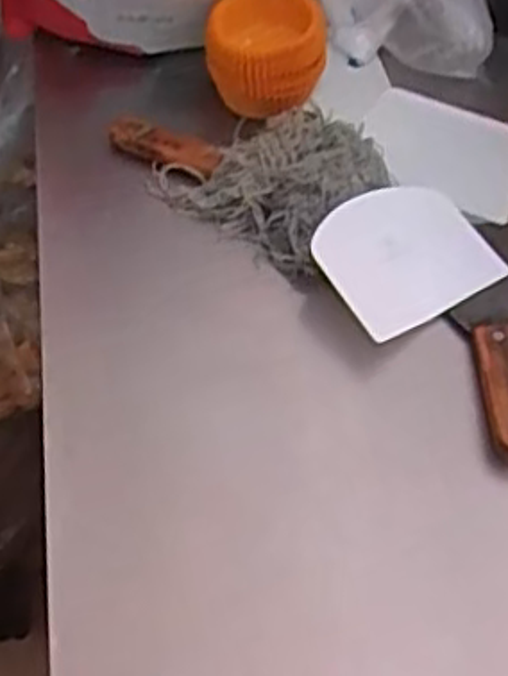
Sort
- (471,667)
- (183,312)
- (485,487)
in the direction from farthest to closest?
(183,312)
(485,487)
(471,667)

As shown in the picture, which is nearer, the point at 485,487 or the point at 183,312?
the point at 485,487

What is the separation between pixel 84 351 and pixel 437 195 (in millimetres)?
266

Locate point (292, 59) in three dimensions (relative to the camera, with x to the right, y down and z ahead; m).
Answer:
(0.026, -0.190, 0.698)

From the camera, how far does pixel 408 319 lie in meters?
0.655

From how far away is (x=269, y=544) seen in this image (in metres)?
0.597

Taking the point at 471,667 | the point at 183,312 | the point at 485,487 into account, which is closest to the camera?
the point at 471,667

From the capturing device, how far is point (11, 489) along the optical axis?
101.9cm

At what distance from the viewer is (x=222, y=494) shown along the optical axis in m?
0.615

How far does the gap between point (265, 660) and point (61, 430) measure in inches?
7.40

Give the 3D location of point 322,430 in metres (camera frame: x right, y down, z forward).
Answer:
(0.044, 0.058, 0.638)

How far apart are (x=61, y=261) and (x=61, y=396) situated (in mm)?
102

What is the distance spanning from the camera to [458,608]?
1.869 feet

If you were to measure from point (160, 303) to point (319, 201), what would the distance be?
0.412 feet

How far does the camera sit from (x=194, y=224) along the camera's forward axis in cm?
70.9

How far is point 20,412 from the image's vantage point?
972 millimetres

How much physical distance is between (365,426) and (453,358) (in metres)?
0.073

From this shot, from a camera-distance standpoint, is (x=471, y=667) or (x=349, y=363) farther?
(x=349, y=363)

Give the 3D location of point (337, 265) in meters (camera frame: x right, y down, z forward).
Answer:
(0.054, -0.046, 0.654)

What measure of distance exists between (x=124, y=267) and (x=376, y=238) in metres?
0.170

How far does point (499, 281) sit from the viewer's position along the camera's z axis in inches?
26.89

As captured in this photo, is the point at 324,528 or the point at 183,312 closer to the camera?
the point at 324,528

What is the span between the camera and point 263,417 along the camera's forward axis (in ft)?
2.112
